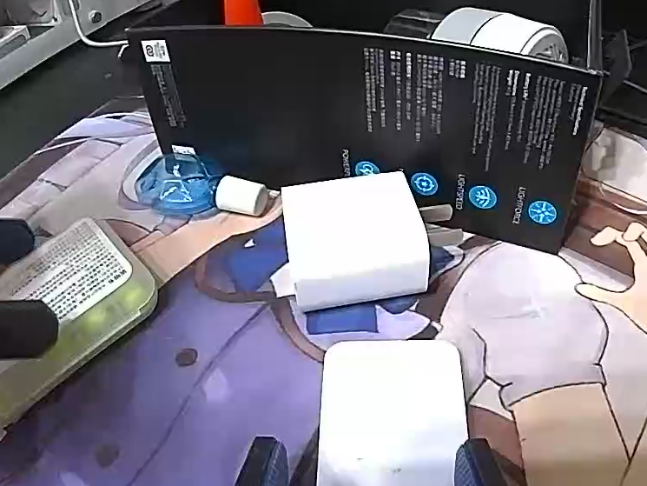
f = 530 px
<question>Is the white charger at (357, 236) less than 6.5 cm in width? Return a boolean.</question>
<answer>True</answer>
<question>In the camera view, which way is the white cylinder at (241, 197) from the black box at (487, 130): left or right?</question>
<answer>Left.</answer>
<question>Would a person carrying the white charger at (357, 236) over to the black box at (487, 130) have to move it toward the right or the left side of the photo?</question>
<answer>Right.</answer>
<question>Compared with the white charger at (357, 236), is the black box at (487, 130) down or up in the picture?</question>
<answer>Up.</answer>
